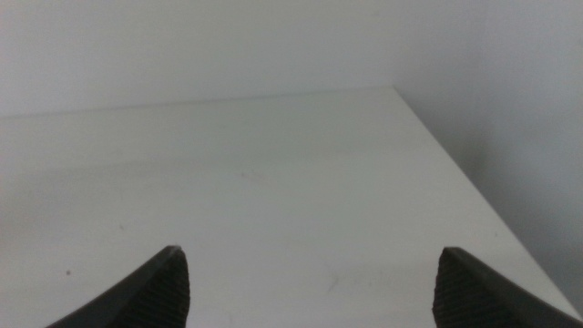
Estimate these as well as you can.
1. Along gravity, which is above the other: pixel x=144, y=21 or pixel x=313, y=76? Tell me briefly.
It's pixel x=144, y=21.
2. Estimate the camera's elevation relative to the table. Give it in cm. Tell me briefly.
It's 24.3 cm up.
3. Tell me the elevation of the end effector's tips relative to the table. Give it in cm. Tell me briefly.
The tips are 15.3 cm up.
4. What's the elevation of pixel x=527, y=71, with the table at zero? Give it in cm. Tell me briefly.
Its height is 5.0 cm.
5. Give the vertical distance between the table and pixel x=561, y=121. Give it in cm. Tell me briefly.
Its height is 1.7 cm.
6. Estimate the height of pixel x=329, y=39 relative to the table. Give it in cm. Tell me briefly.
Its height is 7.9 cm.
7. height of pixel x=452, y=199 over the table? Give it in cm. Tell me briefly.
It's 0.0 cm up.
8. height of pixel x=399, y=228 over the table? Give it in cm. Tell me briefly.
It's 0.0 cm up.
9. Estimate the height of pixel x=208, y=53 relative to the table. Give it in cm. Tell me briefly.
Its height is 7.4 cm.
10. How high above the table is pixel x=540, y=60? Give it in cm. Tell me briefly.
It's 7.1 cm up.
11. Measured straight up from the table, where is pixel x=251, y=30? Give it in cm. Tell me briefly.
Its height is 10.1 cm.
